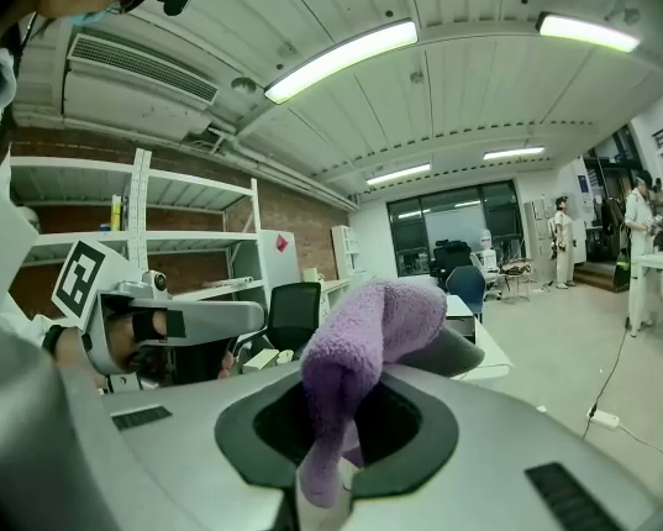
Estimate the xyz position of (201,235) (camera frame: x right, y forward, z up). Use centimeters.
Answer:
(-97.6, 124.7, 22.6)

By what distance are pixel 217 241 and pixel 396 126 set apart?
2.891 m

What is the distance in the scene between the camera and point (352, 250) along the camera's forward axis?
470.5 cm

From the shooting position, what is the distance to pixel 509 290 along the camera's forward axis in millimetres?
2863

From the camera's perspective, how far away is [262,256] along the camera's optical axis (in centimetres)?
173.1

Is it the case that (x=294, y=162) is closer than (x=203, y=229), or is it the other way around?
(x=203, y=229)

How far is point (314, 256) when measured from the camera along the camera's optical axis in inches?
148.51

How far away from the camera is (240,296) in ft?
6.830

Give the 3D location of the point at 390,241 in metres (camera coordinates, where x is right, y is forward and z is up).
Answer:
(1.663, 5.052, 0.681)

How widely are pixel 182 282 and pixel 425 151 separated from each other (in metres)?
3.949

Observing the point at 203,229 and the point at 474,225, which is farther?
the point at 474,225

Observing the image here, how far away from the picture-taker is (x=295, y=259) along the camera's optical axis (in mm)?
2259

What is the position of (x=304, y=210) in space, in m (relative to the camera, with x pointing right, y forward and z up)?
(-0.552, 3.658, 1.106)

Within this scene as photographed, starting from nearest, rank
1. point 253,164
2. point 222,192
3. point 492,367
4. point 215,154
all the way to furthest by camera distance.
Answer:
point 492,367, point 222,192, point 215,154, point 253,164

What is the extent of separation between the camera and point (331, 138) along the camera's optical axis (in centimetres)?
260.5

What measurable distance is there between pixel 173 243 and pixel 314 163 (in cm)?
284.2

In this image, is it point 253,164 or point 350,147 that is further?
point 350,147

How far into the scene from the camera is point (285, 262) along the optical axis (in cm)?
211.0

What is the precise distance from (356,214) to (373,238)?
91.9 cm

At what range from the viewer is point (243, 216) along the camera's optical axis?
241.3cm

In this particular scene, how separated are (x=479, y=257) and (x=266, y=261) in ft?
15.493

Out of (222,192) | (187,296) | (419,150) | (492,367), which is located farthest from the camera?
(419,150)

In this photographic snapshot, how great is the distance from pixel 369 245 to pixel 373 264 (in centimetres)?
58.6
